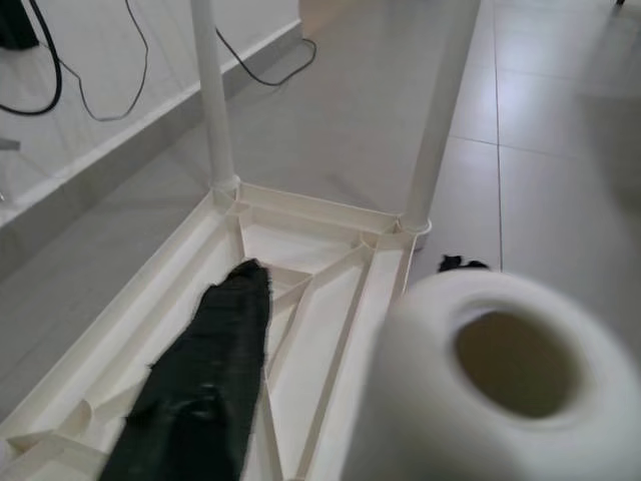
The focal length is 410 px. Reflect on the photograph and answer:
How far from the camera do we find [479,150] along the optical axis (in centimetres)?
90.4

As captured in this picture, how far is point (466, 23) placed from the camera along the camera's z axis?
477mm

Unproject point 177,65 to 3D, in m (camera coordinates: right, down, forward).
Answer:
(-0.297, -0.368, 0.859)

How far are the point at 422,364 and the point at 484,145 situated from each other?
928 millimetres

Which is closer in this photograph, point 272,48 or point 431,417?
point 431,417

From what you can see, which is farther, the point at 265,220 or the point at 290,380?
the point at 265,220

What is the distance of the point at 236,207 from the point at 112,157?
273mm

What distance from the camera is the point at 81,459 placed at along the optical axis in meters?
0.395

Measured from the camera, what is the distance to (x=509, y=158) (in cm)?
88.5

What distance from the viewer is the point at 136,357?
0.489 m

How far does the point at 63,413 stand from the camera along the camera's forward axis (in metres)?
0.428

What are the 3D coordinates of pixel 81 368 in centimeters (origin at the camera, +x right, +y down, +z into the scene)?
(-27.2, 14.7, 47.0)

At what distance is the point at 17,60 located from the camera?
0.558 meters

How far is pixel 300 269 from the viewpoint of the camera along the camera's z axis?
0.604 m

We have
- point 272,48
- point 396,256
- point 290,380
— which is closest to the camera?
point 290,380

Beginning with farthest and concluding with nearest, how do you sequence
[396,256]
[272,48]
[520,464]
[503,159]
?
[272,48]
[503,159]
[396,256]
[520,464]

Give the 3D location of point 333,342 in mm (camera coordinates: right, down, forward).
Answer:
(18, 127, 510)

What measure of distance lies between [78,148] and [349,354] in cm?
57.8

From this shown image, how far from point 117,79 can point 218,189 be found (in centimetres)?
28.5

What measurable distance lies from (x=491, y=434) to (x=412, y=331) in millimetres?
27

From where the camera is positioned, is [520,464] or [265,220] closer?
[520,464]

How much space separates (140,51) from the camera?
2.528ft

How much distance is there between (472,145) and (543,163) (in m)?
0.152
